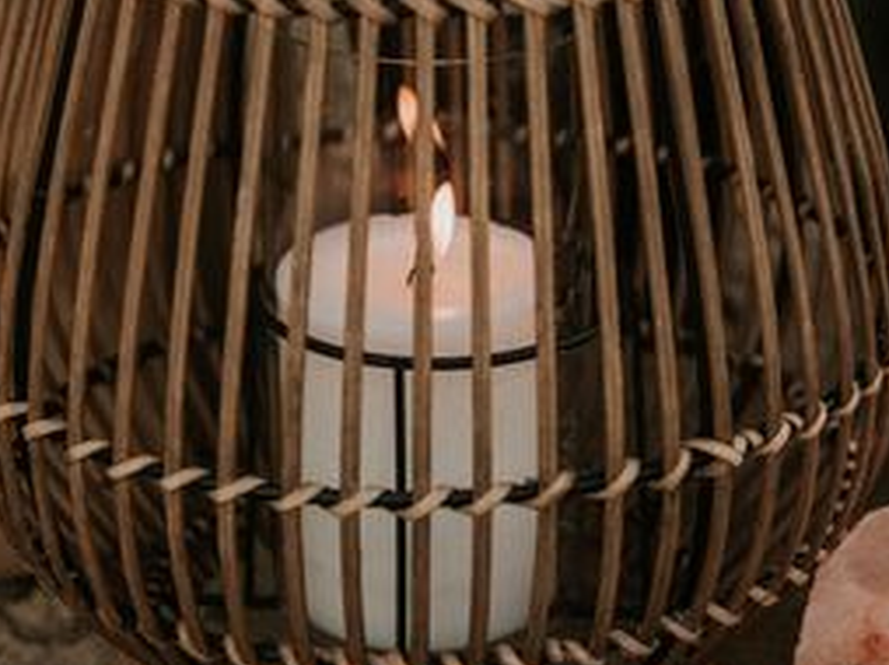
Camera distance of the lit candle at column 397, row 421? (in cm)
~84.8 cm
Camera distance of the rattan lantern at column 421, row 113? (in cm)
~80.6 cm
